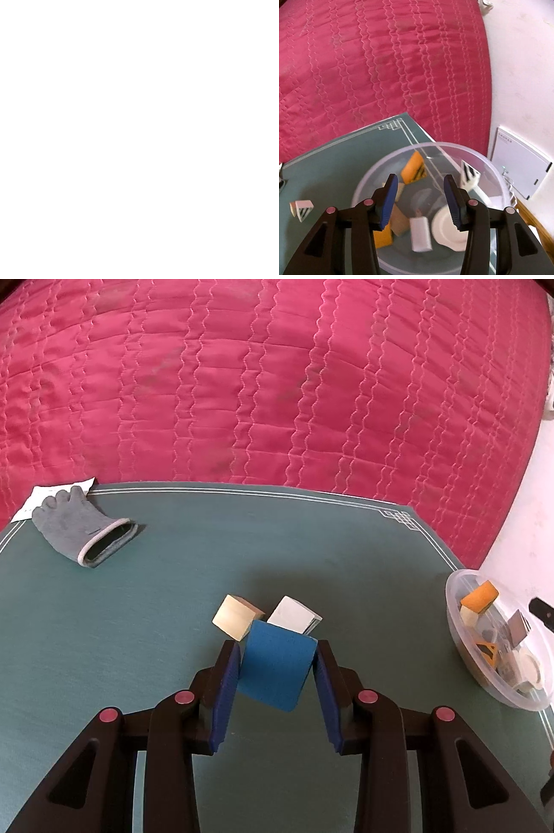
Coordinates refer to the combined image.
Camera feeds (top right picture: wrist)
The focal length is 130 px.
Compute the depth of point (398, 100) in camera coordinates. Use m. Depth: 0.472 m.
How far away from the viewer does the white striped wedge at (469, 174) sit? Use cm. Approximately 17.5 cm.
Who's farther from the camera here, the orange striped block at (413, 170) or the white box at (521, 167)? The more distant is the white box.
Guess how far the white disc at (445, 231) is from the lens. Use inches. Depth: 4.8 in.
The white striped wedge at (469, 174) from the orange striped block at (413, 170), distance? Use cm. About 9.2 cm apart.
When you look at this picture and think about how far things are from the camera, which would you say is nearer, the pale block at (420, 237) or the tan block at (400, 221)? The pale block, it seems.
